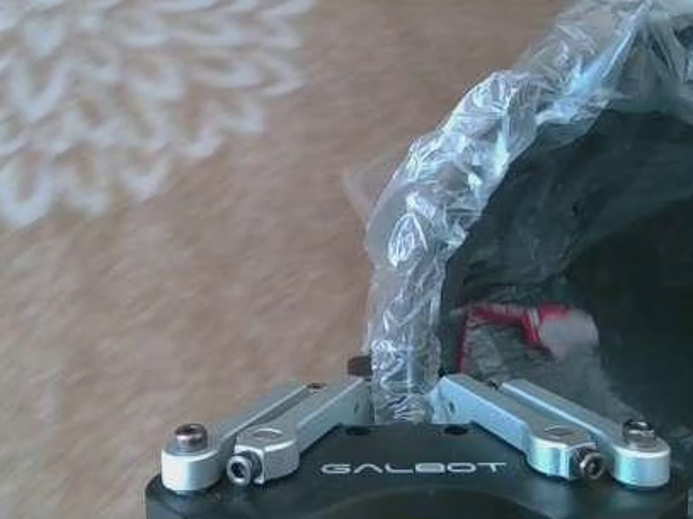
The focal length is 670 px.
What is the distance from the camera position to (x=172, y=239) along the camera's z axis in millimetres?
487

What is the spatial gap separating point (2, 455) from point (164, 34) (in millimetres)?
347

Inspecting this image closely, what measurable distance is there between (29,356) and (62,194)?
0.120 metres

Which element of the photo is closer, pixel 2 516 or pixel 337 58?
pixel 2 516

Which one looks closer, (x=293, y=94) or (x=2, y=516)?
(x=2, y=516)

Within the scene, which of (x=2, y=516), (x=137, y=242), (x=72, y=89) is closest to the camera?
(x=2, y=516)

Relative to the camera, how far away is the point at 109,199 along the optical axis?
49.2 cm

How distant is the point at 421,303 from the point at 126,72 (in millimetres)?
461

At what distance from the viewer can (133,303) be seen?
46.3cm

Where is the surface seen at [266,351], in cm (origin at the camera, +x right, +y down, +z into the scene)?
(-5.4, 6.2, 46.4)

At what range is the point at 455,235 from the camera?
6.05 inches

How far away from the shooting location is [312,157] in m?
0.534

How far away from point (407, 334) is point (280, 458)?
44 millimetres

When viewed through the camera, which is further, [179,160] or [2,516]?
[179,160]

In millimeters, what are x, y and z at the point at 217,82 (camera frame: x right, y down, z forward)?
(-107, -147, 549)

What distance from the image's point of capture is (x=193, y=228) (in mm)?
493

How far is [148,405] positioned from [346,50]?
341mm

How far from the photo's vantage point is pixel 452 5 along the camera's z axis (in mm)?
628

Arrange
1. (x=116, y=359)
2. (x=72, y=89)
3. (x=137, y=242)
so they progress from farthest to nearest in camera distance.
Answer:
(x=72, y=89) → (x=137, y=242) → (x=116, y=359)

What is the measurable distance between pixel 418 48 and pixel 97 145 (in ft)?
0.950

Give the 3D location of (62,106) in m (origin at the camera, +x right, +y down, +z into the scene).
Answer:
(-0.221, -0.120, 0.517)

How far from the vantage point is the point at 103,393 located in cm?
43.6

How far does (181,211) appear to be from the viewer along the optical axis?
49.7cm
